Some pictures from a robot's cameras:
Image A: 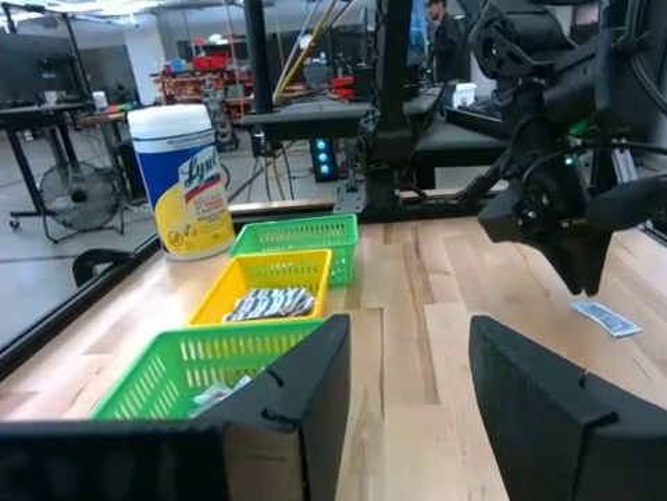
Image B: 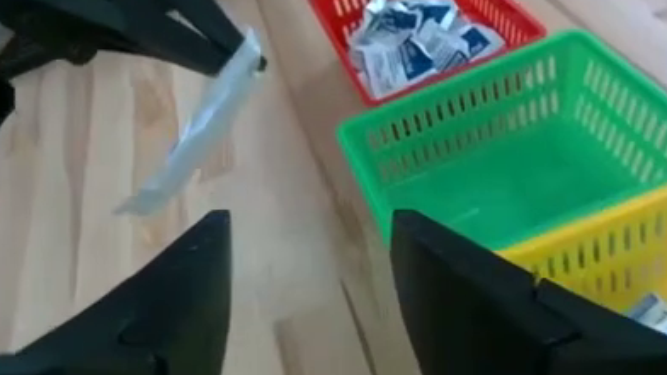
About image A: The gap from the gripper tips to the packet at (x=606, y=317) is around 445mm.
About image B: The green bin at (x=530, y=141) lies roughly 272mm from the fingertips.
